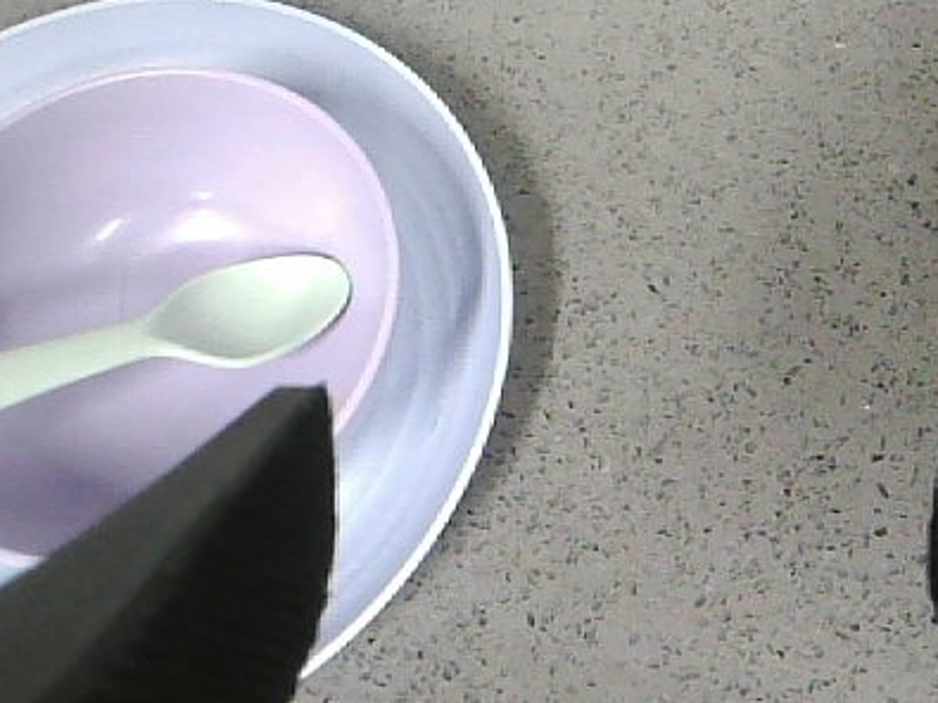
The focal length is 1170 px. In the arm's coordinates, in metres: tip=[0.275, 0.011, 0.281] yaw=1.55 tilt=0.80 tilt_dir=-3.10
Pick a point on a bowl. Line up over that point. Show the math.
Bowl: at (146, 181)
Where the gripper would land: (675, 622)
Offset right in the image: about -0.156 m
Offset up in the image: about 0.120 m
Image right, in the arm's axes = (cos(yaw), sin(yaw)) = (cos(1.55), sin(1.55)) = (0.021, 1.000)
Image up, in the arm's axes = (-sin(yaw), cos(yaw)) = (-1.000, 0.021)
Move = offset right * image right + offset up * image up = -0.156 * (0.021, 1.000) + 0.120 * (-1.000, 0.021) = (-0.123, -0.153) m
Goal = tip + move = (0.275, 0.011) + (-0.123, -0.153) = (0.152, -0.142) m
Distance to move = sqrt((-0.123)^2 + (-0.153)^2) = 0.196 m
Lined up already (within 0.02 m)? 0.196 >= 0.02, so no
